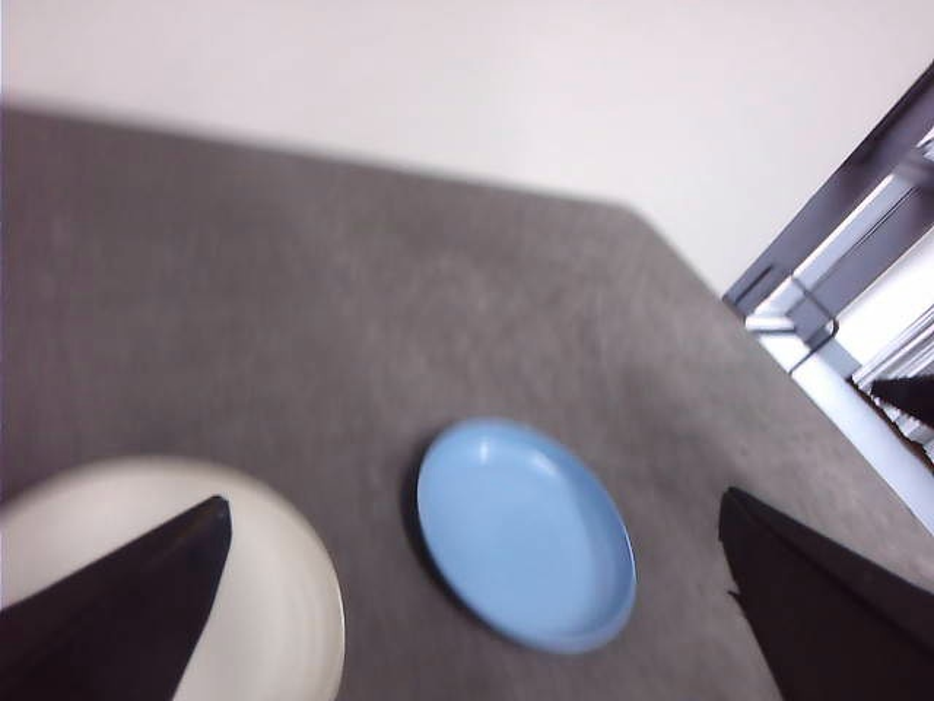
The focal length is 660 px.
Q: For the matte cream round plate at (270, 643) to reach the blue plate at (523, 529), which vertical direction in the image does it need to move?
A: up
Q: is the robot's gripper to the right of the matte cream round plate at (270, 643)?
A: yep
Q: On the image's horizontal axis, does the blue plate at (523, 529) fall left or right of the matte cream round plate at (270, 643)?
A: right
